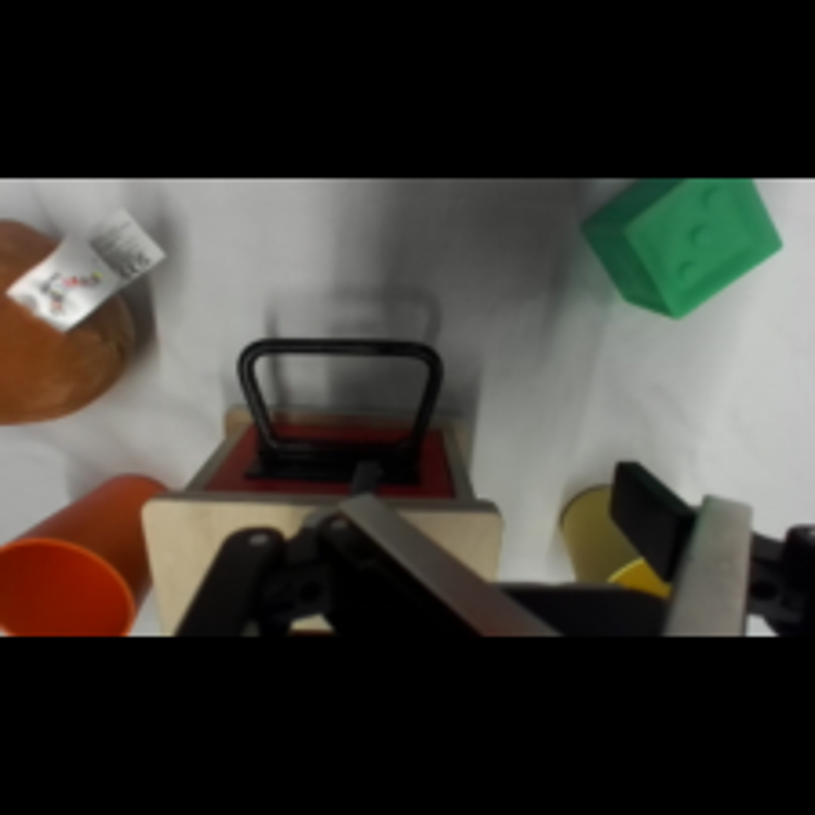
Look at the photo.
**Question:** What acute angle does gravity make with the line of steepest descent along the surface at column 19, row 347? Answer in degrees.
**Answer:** 65 degrees

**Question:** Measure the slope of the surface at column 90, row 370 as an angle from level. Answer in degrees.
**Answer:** 56 degrees

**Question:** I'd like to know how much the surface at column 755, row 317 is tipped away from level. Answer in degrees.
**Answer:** 0 degrees

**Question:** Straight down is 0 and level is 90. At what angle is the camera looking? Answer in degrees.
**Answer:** 20 degrees

